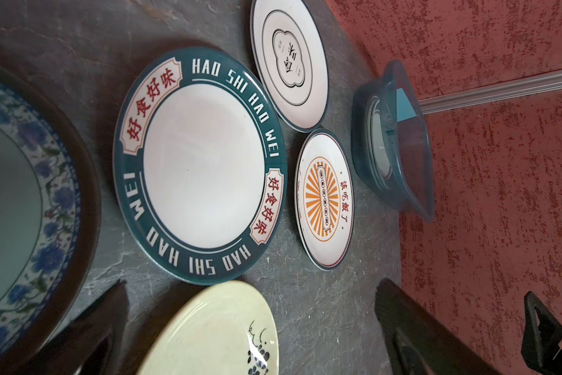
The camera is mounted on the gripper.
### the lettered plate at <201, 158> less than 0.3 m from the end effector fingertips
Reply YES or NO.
YES

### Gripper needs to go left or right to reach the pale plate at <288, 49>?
Right.

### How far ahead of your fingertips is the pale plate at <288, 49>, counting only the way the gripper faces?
298 mm forward.

